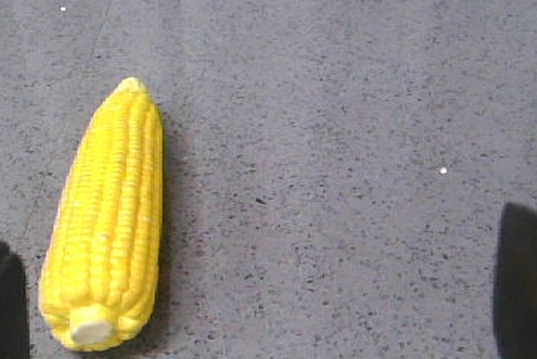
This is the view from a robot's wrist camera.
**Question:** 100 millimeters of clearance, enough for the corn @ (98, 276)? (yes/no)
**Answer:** yes

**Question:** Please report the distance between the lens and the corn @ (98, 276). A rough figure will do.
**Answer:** The distance between the lens and the corn @ (98, 276) is 301 millimeters.

